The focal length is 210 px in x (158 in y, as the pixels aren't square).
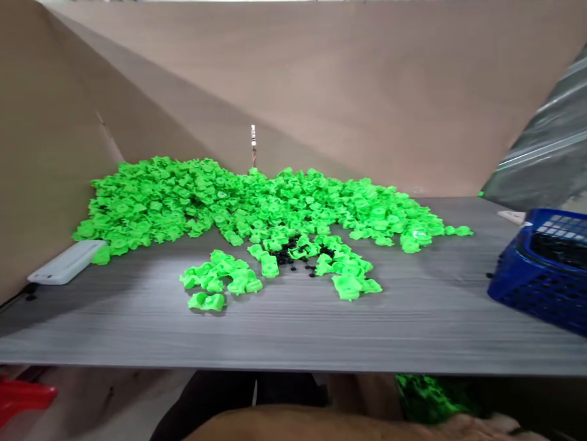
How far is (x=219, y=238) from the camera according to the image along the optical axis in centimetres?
51.1

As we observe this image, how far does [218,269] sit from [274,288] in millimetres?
116

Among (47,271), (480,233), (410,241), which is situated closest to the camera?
(47,271)

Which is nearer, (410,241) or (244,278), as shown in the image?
(244,278)

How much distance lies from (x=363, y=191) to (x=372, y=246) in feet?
0.653

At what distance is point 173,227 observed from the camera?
1.655 ft

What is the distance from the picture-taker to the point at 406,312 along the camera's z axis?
36.6 centimetres

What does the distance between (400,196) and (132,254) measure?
740 millimetres

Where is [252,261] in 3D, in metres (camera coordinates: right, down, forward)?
(-0.093, 0.118, 0.443)

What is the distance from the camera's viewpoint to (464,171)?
83.5 cm

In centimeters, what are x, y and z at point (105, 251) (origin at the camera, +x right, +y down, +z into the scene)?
(-43.3, 9.7, 40.8)

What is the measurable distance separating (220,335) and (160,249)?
314mm

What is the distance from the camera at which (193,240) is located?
19.74 inches

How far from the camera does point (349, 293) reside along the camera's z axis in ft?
1.251

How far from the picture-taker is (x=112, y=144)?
524 millimetres

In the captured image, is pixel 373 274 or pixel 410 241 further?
pixel 410 241

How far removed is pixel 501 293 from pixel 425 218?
294mm

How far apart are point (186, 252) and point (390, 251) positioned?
0.479m

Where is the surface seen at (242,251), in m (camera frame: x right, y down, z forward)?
(-0.122, 0.097, 0.475)

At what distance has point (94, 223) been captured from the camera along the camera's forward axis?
0.425 meters

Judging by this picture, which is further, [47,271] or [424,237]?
[424,237]

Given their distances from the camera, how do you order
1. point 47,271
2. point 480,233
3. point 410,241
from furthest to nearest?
1. point 480,233
2. point 410,241
3. point 47,271

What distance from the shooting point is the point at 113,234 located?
443 mm
